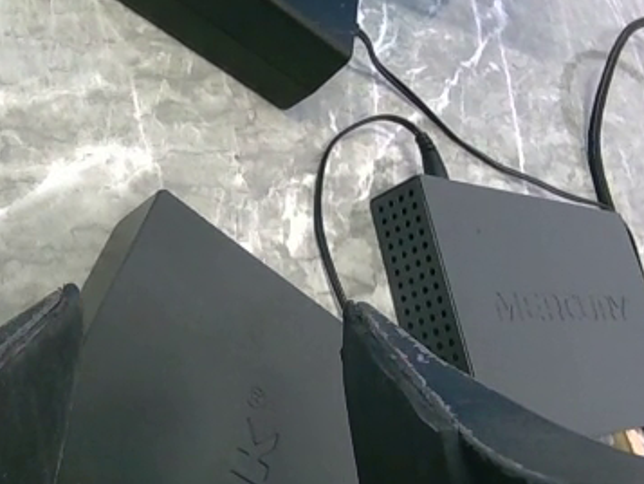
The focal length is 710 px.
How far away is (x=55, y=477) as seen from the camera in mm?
126

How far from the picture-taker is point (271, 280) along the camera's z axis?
177mm

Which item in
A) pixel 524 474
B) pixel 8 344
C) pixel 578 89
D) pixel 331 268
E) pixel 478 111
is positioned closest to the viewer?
pixel 524 474

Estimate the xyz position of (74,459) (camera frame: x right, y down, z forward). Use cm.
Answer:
(-4.7, 4.1, 12.9)

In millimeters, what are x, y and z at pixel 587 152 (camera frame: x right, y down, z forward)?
(155, -53, 436)

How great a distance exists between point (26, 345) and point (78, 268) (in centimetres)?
7.5

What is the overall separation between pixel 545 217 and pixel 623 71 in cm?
28.3

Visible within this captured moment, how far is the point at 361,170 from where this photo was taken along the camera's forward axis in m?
0.279

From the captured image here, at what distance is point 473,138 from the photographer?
349 millimetres

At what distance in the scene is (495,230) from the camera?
0.917 feet

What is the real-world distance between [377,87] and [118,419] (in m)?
0.209

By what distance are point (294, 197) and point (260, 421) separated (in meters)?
0.106

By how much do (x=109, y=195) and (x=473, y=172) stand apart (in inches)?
7.61

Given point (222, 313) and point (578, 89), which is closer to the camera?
point (222, 313)

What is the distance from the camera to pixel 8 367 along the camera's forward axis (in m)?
0.099

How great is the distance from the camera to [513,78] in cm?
40.4

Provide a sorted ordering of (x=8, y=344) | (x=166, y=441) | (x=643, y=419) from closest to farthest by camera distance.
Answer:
1. (x=8, y=344)
2. (x=166, y=441)
3. (x=643, y=419)

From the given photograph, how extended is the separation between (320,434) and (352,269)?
9.5cm

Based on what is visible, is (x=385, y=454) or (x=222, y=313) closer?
(x=385, y=454)

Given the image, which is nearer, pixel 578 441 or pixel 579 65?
pixel 578 441

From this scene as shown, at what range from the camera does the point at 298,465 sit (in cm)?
16.0

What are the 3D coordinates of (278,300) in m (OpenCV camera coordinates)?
(-0.011, 0.014, 0.175)

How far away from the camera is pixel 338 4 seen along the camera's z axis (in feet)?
0.790
